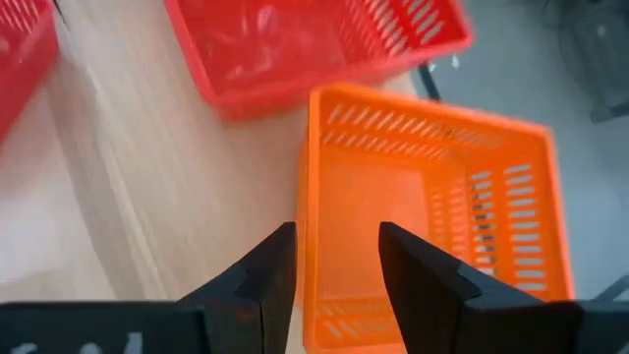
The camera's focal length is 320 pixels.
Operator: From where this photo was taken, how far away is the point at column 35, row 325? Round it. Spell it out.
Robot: three centimetres
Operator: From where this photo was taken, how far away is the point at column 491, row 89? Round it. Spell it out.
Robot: one hundred seventy-one centimetres
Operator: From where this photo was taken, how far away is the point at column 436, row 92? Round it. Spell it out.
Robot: one hundred sixty-two centimetres
